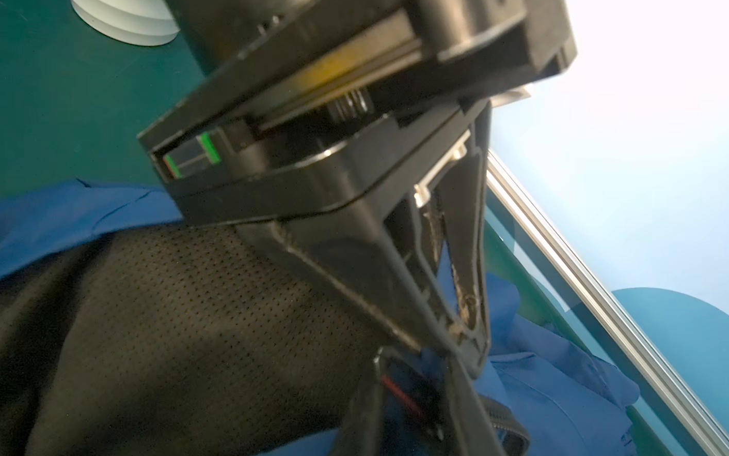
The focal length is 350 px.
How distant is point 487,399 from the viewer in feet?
0.367

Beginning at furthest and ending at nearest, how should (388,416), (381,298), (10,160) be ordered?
(10,160)
(388,416)
(381,298)

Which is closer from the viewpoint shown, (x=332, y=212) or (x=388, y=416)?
(x=332, y=212)

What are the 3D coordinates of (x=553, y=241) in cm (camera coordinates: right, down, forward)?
(27.8, 1.7, 48.4)

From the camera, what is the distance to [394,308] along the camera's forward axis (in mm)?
87

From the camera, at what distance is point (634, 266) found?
1.482 feet

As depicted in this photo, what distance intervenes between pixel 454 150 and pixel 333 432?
0.378 ft

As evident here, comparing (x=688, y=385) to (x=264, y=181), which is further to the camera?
(x=688, y=385)

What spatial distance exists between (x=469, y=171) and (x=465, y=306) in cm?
4.0

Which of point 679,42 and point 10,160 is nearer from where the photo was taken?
point 10,160

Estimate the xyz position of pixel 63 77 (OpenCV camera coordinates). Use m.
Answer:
(-0.257, -0.124, 0.319)

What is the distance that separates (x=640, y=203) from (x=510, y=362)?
28.5cm

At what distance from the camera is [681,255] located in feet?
1.343

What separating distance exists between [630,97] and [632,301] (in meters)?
0.267

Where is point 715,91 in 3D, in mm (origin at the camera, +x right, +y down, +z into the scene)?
(395, -141, 331)

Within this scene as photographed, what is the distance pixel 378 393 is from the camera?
85 millimetres

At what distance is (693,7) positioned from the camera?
0.317 m

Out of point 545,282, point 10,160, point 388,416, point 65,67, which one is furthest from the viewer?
point 545,282

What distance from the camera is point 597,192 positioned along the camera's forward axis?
1.481ft

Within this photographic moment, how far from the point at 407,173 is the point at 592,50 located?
47.5cm

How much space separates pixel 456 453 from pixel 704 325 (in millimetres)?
547

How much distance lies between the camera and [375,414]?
7.9 centimetres

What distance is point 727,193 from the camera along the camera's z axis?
1.171 feet
